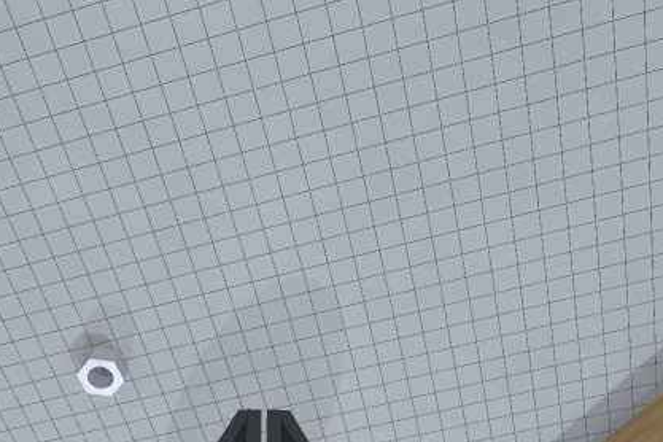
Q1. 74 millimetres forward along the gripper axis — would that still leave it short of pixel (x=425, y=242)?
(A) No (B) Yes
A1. B

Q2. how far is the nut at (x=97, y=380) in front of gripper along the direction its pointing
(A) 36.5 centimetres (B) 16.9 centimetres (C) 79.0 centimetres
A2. B

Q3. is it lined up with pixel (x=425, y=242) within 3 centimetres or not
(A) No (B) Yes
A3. A

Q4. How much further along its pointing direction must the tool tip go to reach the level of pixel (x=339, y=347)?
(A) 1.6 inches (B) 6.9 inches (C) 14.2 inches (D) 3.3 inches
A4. B

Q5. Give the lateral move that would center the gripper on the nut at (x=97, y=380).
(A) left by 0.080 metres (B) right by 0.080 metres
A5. A

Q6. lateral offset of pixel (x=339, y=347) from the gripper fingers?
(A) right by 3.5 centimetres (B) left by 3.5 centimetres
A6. A

